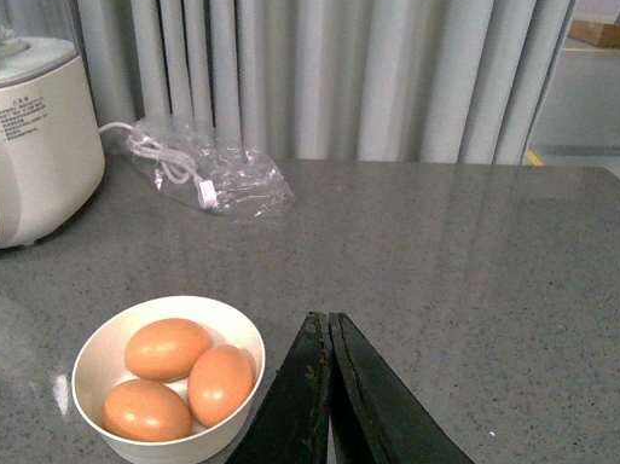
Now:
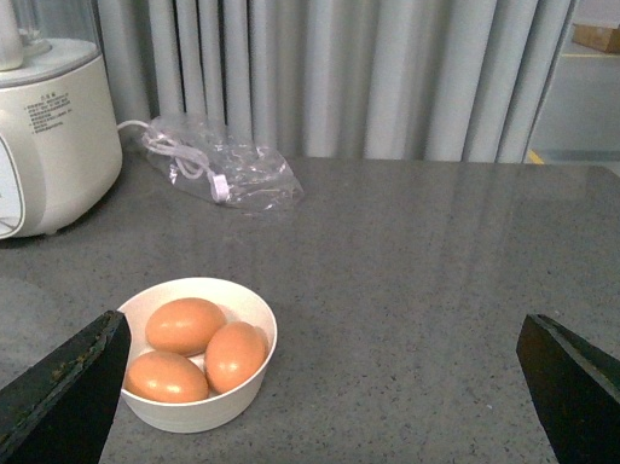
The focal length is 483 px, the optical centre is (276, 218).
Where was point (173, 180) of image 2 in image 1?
[158, 185]
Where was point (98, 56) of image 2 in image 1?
[76, 56]
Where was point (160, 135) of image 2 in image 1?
[144, 138]
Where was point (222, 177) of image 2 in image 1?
[210, 182]
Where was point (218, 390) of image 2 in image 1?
[201, 423]
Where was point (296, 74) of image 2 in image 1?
[286, 73]
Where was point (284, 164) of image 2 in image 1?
[274, 169]
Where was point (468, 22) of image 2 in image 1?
[464, 19]
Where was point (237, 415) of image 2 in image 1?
[222, 447]
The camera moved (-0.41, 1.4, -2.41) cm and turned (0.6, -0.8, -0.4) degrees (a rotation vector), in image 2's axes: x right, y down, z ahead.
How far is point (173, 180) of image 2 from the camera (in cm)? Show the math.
Same point in image 1: (158, 185)
Lens distortion: small
With the camera's turn undone = (158, 185) rotated by (-0.6, 0.8, 0.4) degrees = (165, 189)
Disparity in y = 189 - 180 = 9 px, too small to triangulate
Depth by eye: about 61.9 cm
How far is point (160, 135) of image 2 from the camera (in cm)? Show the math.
Same point in image 1: (144, 138)
Lens distortion: small
With the camera's turn undone = (144, 138) rotated by (-0.6, 0.8, 0.4) degrees = (152, 143)
Disparity in x = 152 - 160 = -8 px, too small to triangulate
Depth by eye: about 66.7 cm
